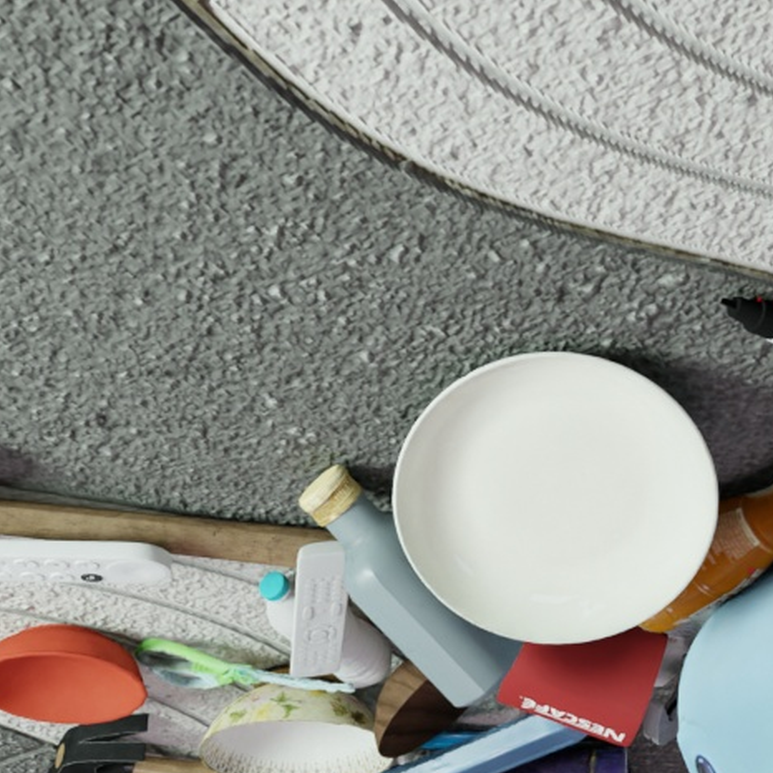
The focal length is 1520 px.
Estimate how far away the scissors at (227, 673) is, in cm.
109.7
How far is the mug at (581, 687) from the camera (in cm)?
106.1
